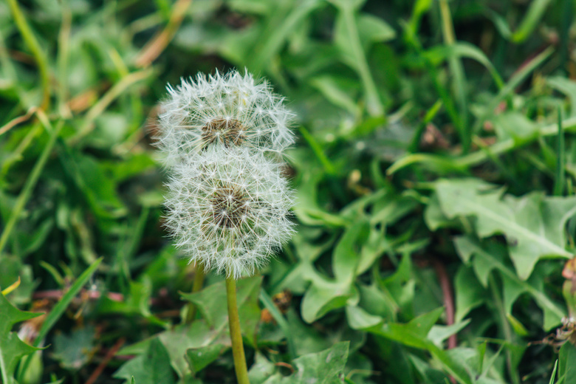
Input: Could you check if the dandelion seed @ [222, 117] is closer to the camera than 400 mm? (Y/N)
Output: Y
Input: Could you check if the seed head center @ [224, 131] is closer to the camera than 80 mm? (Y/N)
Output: N
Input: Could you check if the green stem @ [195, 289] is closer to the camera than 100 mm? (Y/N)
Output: N
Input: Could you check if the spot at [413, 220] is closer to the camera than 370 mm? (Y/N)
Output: Y
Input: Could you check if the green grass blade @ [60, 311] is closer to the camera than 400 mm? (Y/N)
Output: Y
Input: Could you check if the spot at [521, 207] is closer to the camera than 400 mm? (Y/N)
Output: Y
